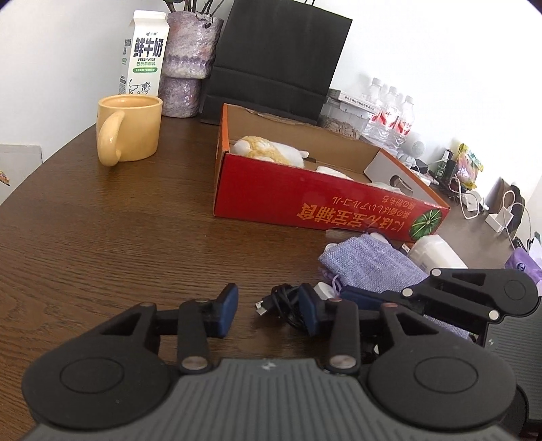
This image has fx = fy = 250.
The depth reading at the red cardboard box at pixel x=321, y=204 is 0.259 metres.
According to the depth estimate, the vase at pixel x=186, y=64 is 0.413 metres from the camera.
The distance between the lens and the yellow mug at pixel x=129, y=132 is 0.267 metres.
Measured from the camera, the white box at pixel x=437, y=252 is 0.246 metres away.
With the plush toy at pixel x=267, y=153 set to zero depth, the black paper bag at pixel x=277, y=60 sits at 0.160 metres.
